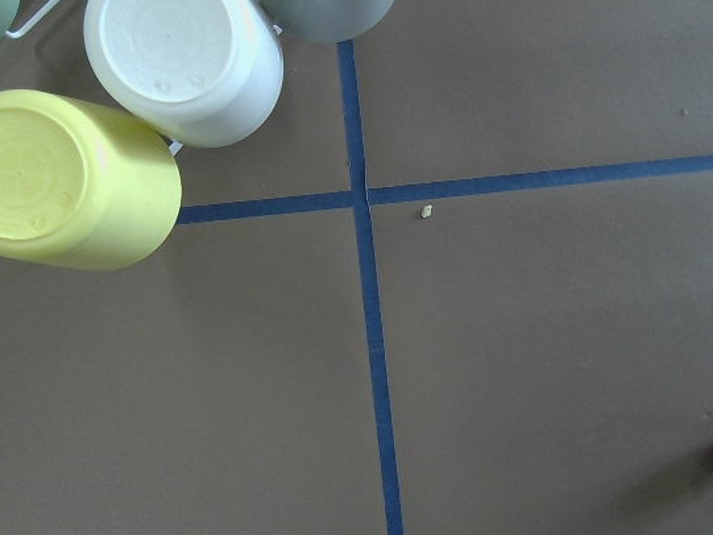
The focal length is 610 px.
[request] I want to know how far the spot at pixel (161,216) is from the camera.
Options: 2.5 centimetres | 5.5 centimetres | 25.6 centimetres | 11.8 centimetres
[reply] 25.6 centimetres
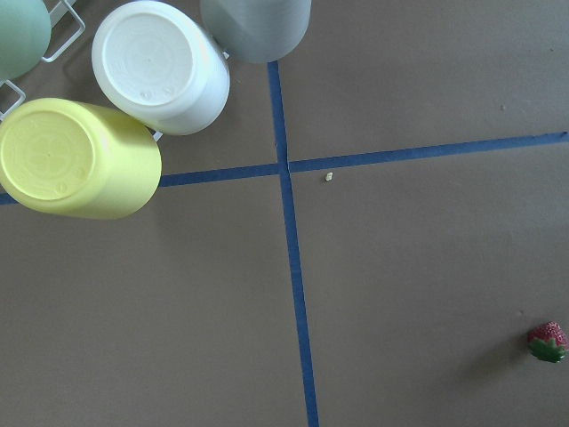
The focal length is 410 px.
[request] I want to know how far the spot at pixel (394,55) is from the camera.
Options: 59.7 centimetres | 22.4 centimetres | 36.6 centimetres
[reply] 36.6 centimetres
